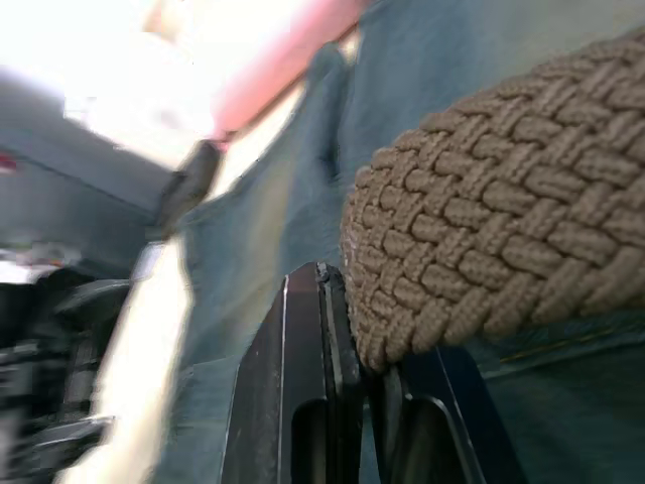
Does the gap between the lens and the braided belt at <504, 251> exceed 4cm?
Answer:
Yes.
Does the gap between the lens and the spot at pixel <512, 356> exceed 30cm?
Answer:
No.
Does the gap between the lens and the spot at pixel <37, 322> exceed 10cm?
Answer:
Yes.
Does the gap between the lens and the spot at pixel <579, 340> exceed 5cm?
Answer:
Yes.
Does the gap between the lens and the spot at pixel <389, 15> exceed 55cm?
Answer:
No.
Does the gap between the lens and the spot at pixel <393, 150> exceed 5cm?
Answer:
Yes.
